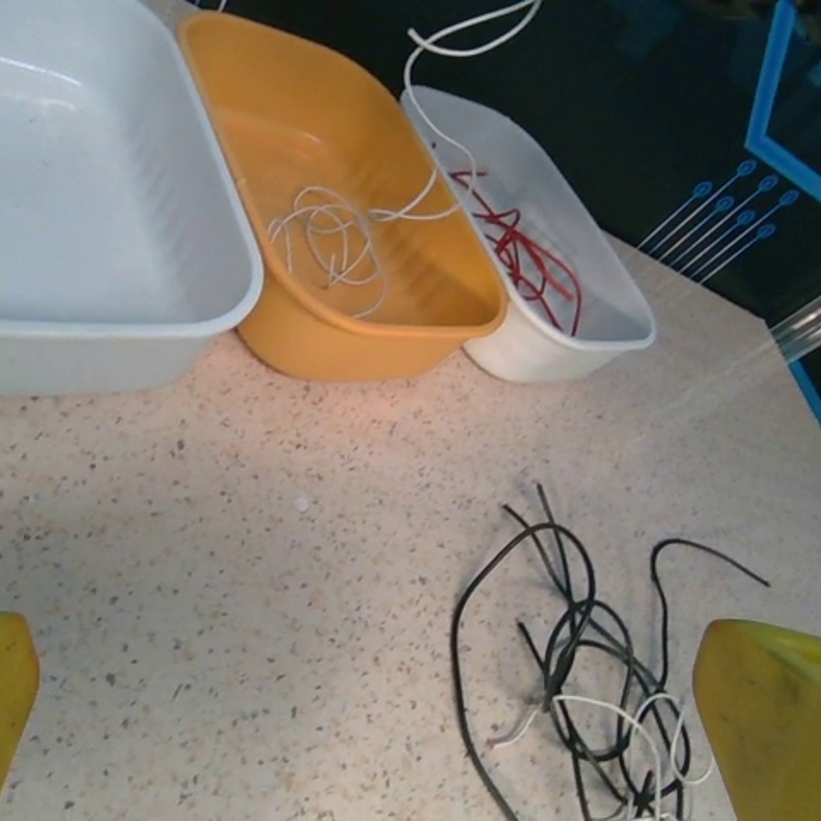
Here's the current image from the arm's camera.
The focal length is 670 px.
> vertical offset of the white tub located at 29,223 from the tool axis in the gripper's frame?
up 0.007 m
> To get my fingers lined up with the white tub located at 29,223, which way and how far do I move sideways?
left 0.164 m
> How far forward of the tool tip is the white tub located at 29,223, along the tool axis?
0.259 m
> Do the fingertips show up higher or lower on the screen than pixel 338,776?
higher
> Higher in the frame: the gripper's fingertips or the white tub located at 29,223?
the white tub located at 29,223
